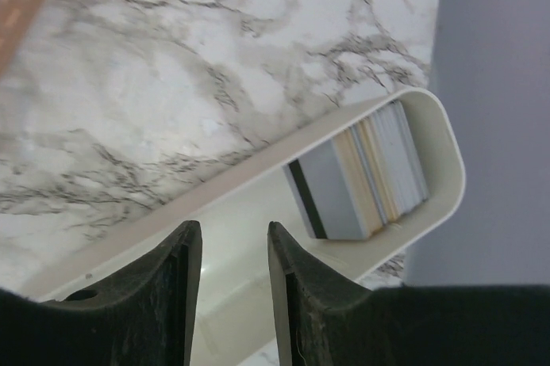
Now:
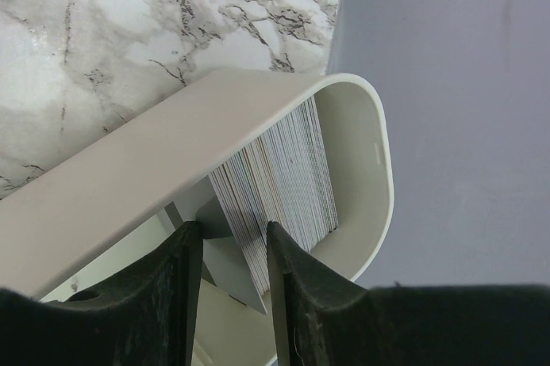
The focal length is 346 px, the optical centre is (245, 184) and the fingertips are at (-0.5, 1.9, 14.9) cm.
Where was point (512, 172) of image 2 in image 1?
out of view
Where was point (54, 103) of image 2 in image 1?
[278, 111]
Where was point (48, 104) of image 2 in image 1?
[275, 111]
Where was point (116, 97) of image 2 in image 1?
[305, 110]
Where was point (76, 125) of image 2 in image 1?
[285, 123]
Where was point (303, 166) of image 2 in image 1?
[400, 148]
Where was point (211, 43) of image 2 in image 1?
[353, 85]
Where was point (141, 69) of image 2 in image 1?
[317, 97]
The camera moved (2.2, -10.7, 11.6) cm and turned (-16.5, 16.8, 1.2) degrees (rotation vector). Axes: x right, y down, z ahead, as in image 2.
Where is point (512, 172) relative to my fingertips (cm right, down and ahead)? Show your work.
Match in image 1: out of view, so can't triangulate
Depth by eye ≈ 18.9 cm
Right of the camera ≈ 14.8 cm
Down from the camera ≈ -0.7 cm
Offset = (right, down, depth) − fingertips = (14.8, -0.7, 18.9) − (-0.5, 1.9, 14.9) = (15.3, -2.6, 4.0) cm
Would the fingertips close on that exact spot? no
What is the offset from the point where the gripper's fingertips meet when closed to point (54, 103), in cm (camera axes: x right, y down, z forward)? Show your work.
Match in image 1: (278, 111)
Lens distortion: small
Without the rotation = (278, 111) rotated by (16.5, -16.8, -1.2) degrees = (170, -6)
Parallax in x = 170 − 54 = 116 px
Pixels from centre = 170 − 245 = -75 px
Depth = (focal length × move right − pixels from centre × move ahead) ÷ parallax = (346 × 2.2 − (-75) × 11.6) ÷ 116 = (761.2 − (-870)) ÷ 116 = 1631.2 ÷ 116 = 14.1 cm
Right of the camera = (x − centre x) × depth ÷ focal length = (54 − 245) × 14.1 ÷ 346 = -7.8 cm
Down from the camera = (y − centre y) × depth ÷ focal length = (103 − 184) × 14.1 ÷ 346 = -3.3 cm
Offset = (right, down, depth) − fingertips = (-7.8, -3.3, 14.1) − (-0.5, 1.9, 14.9) = (-7.3, -5.2, -0.8) cm
Would the fingertips close on that exact spot? no
